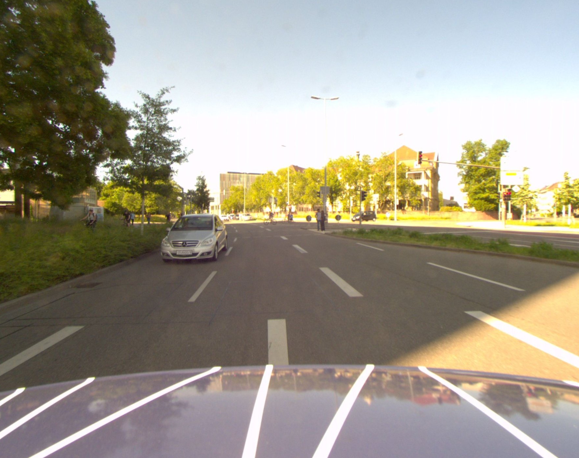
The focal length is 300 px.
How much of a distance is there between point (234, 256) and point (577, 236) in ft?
60.6

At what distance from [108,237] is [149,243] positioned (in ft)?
6.79

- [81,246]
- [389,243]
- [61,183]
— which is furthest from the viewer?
[61,183]

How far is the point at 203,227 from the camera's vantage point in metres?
12.2

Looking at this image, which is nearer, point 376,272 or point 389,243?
point 376,272

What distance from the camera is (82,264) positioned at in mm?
7404

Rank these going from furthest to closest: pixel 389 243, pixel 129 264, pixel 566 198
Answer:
pixel 566 198 > pixel 389 243 > pixel 129 264

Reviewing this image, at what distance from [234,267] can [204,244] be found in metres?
1.22

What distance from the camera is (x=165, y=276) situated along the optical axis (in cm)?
813

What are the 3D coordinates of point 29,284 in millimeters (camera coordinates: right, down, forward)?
(-5025, 1071, 5457)

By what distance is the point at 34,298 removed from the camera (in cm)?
562

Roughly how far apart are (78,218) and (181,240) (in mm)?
21936

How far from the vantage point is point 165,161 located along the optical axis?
41.5 ft

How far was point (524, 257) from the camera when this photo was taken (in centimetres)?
938

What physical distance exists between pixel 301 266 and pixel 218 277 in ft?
8.33

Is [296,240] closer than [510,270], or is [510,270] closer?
[510,270]

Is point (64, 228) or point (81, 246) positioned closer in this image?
point (81, 246)

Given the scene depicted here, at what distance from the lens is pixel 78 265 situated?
7.11m

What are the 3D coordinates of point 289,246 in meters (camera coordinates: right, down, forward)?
(-0.07, 0.83, 14.26)

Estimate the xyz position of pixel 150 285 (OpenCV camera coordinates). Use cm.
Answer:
(-344, 137, 716)

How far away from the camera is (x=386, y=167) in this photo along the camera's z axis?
81148mm

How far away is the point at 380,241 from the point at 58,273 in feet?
41.1

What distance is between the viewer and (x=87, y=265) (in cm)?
748
